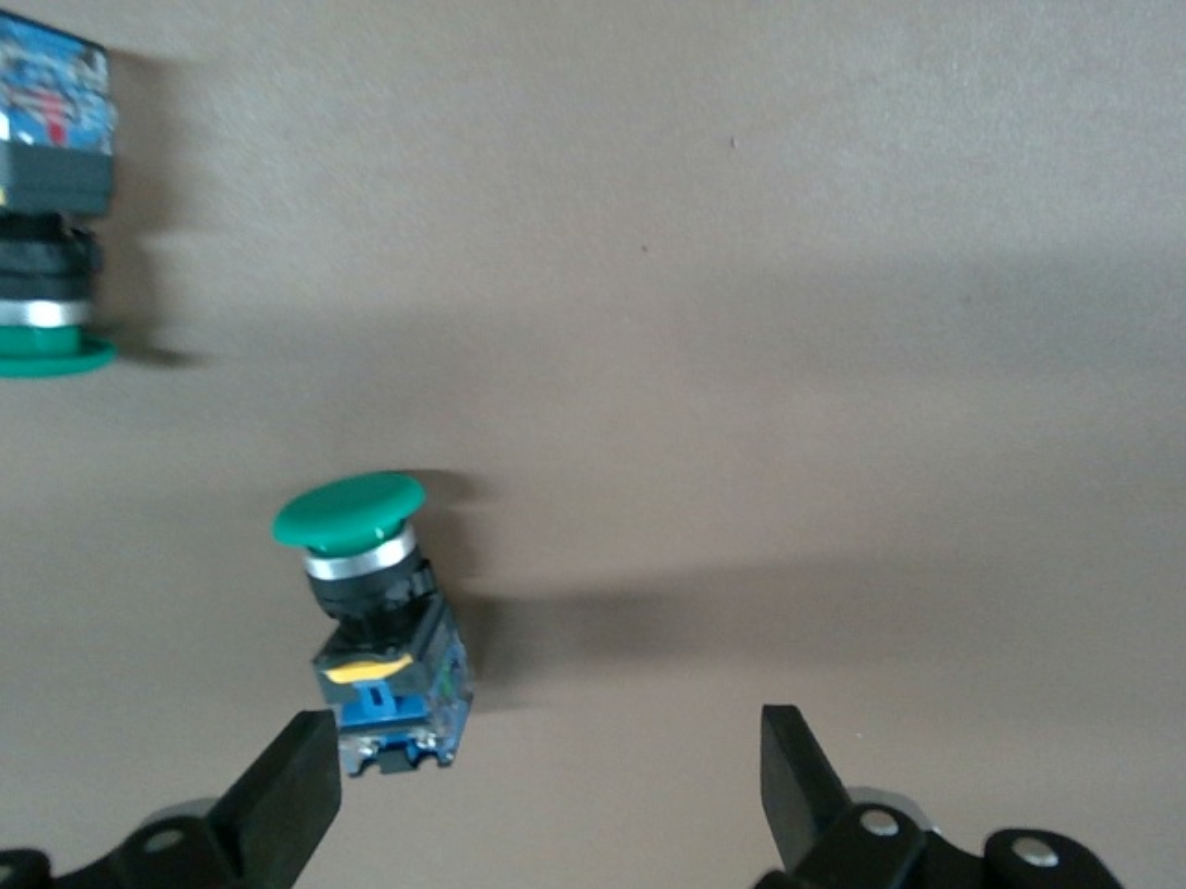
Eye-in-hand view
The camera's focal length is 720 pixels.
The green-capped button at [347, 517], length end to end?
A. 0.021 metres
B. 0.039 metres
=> B. 0.039 metres
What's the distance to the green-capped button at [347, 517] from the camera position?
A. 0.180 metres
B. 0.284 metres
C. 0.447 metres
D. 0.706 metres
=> A. 0.180 metres
